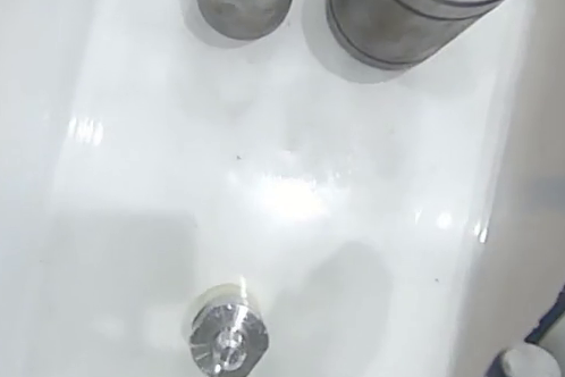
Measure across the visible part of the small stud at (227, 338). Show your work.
True span ≈ 2.9 cm
Endpoints: (205, 294), (246, 376)
Apparent span = √((246 − 205)² + (376 − 294)²) = 92 px
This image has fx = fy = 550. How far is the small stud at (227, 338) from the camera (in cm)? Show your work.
Distance from the camera = focal length × true span / apparent span = 550 × 2.9 / 92 = 17.3 cm
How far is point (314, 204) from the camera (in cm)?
21.7
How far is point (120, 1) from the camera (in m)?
0.21
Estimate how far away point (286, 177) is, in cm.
21.6
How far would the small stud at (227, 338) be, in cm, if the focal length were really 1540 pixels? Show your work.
Distance from the camera = focal length × true span / apparent span = 1540 × 2.9 / 92 = 48.5 cm
